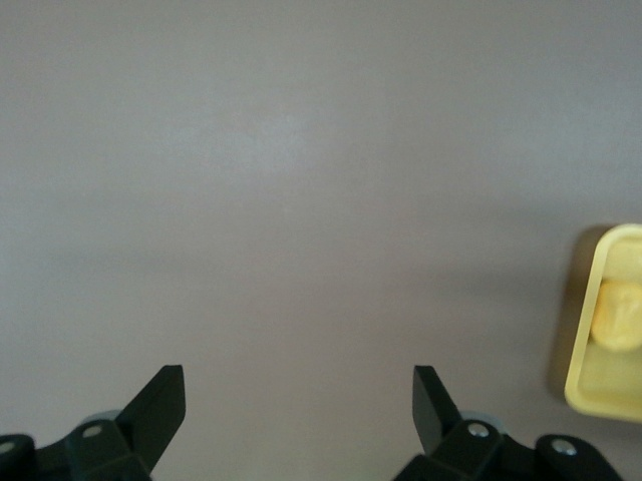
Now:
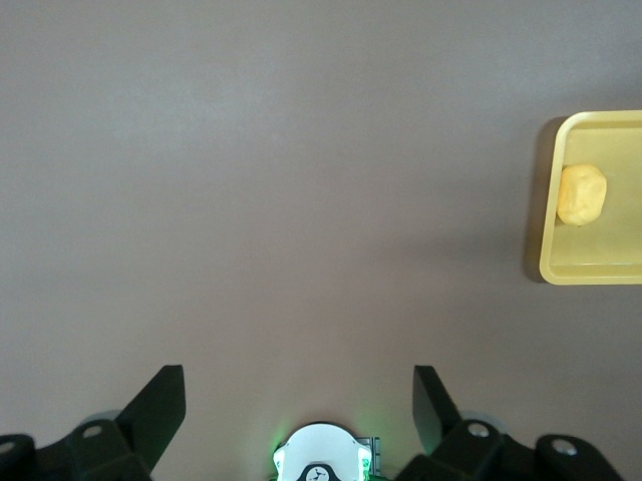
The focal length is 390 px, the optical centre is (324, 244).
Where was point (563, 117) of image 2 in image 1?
[607, 226]
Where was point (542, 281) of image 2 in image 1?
[566, 403]
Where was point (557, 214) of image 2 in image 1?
[591, 333]
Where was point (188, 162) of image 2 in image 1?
[197, 222]
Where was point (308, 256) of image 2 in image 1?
[307, 334]
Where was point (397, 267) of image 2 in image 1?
[401, 361]
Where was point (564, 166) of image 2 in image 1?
[603, 280]
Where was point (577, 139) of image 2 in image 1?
[621, 253]
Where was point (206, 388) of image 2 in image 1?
[186, 452]
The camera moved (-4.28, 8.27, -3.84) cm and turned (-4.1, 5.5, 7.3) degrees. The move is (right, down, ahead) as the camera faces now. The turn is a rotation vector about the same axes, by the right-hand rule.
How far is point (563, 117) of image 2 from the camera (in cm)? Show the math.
Match in image 1: (607, 226)
Lens distortion: small
With the camera's turn undone = (607, 226) rotated by (4.1, -5.5, -7.3) degrees = (550, 168)
Disparity in y = 168 - 117 = 51 px
Pixels from centre = 168 - 244 = -76 px
Depth = (focal length * move down - pixels from centre * move ahead) / disparity = (390 * 8.27 - (-76) * (-3.84)) / 51 = (3225.3 - 291.84) / 51 = 2933.46 / 51 = 57.5 cm
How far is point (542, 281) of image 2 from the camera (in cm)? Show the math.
Match in image 1: (566, 403)
Lens distortion: small
With the camera's turn undone = (566, 403) rotated by (4.1, -5.5, -7.3) degrees = (527, 337)
Disparity in y = 337 - 281 = 56 px
Pixels from centre = 337 - 244 = 93 px
Depth = (focal length * move down - pixels from centre * move ahead) / disparity = (390 * 8.27 - 93 * (-3.84)) / 56 = (3225.3 - (-357.12)) / 56 = 3582.42 / 56 = 64.0 cm
